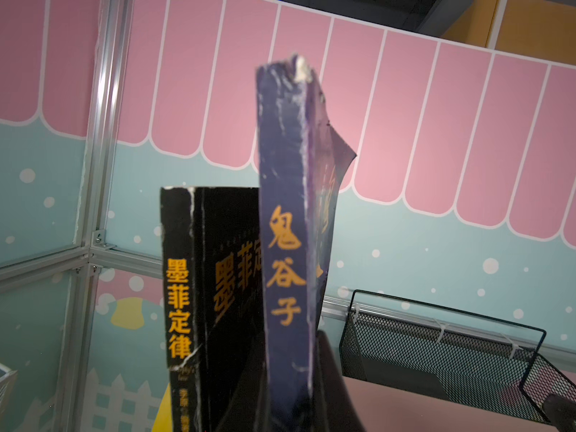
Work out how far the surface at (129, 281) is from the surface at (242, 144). 14.3 in
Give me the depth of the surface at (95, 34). 17.0 in
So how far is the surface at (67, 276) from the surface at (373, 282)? 23.7 in
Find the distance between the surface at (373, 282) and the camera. 19.9 in
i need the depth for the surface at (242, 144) 19.1 in
